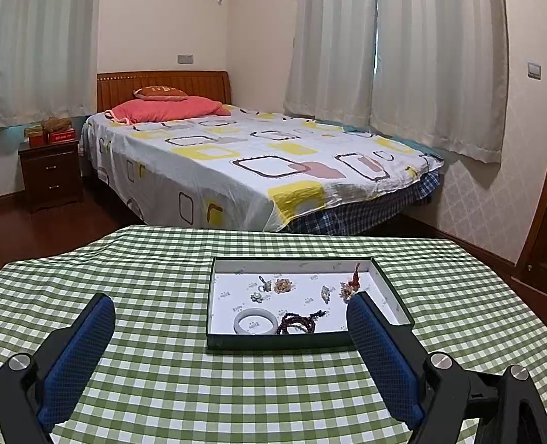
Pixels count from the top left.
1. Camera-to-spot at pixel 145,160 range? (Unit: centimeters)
132 cm
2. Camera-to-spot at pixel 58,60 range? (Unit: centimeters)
173 cm
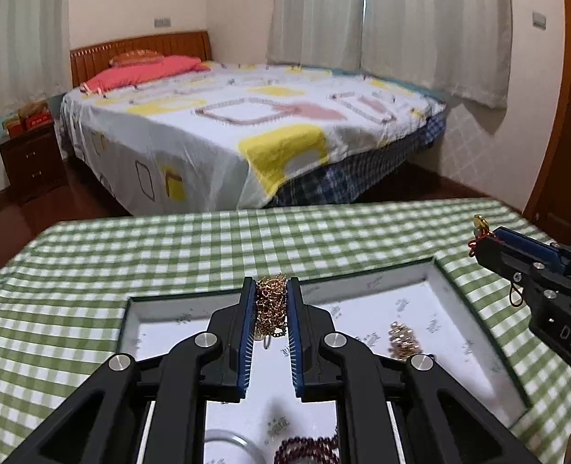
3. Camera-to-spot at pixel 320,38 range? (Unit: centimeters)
153 cm
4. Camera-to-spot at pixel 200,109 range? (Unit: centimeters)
65 cm
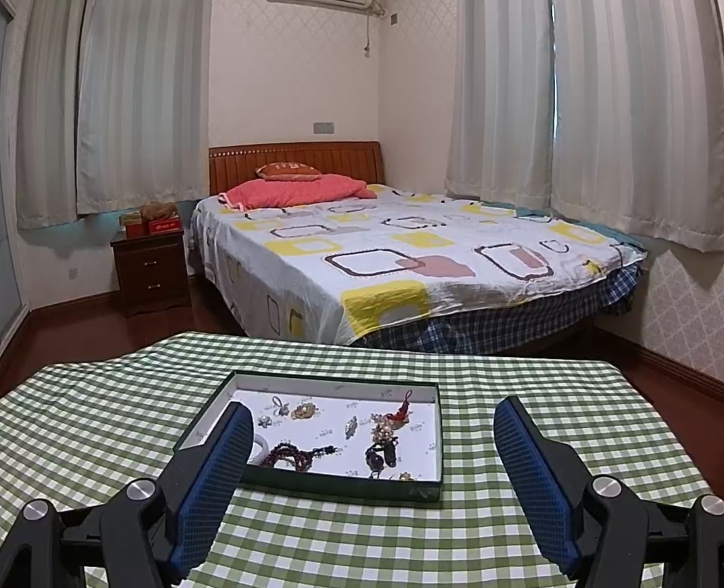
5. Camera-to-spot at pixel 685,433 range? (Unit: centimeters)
108 cm
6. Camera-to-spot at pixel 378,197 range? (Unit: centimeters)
265 cm
